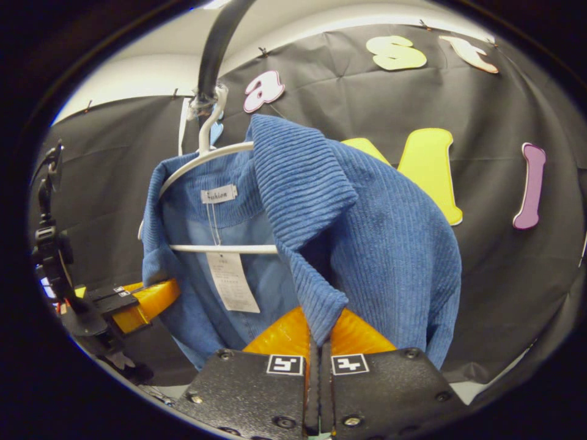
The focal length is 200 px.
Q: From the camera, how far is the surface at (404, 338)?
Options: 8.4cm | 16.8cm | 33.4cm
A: 8.4cm
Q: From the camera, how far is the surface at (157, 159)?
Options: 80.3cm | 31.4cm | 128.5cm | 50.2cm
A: 80.3cm
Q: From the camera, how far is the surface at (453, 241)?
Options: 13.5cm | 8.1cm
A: 8.1cm
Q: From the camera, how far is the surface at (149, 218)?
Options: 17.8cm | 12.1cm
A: 17.8cm
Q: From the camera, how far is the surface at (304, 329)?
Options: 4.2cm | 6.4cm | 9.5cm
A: 9.5cm
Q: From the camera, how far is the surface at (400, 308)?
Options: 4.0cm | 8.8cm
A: 8.8cm
